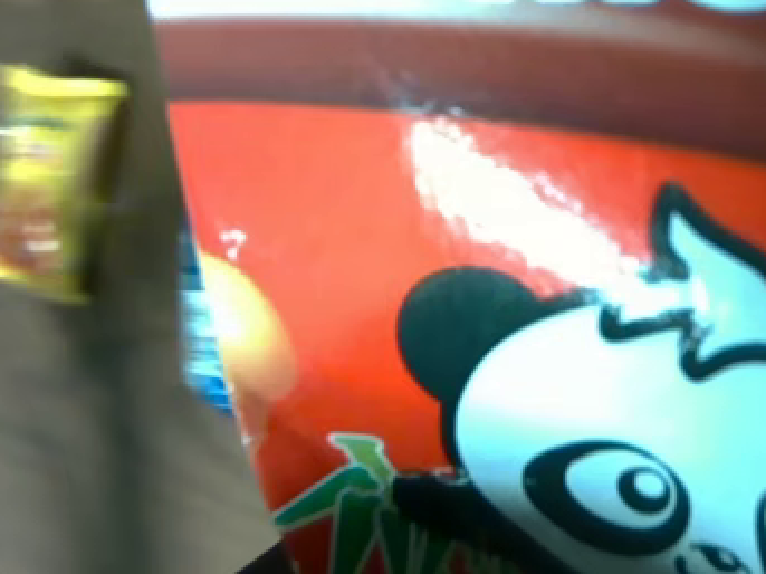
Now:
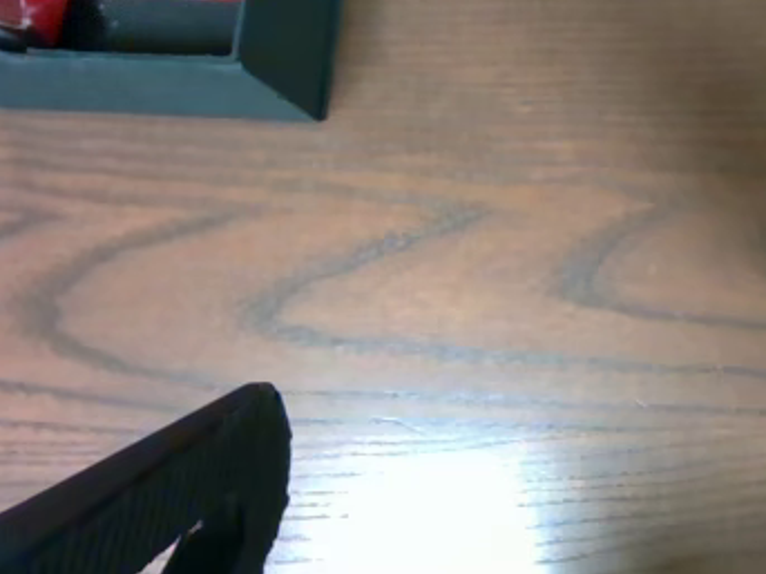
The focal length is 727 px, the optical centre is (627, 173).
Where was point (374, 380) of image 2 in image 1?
out of view
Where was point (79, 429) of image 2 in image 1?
out of view
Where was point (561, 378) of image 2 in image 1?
out of view
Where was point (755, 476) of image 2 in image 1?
out of view
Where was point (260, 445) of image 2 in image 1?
on the gripper
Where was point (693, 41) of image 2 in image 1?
out of view
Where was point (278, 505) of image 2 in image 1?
on the gripper
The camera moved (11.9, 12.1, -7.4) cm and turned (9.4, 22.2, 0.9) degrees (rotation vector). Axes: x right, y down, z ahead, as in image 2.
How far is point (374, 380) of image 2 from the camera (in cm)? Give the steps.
In image 1: out of view, so can't triangulate
Depth ≈ 31.4 cm
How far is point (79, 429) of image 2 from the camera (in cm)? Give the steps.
In image 1: out of view, so can't triangulate
Depth ≈ 30.5 cm
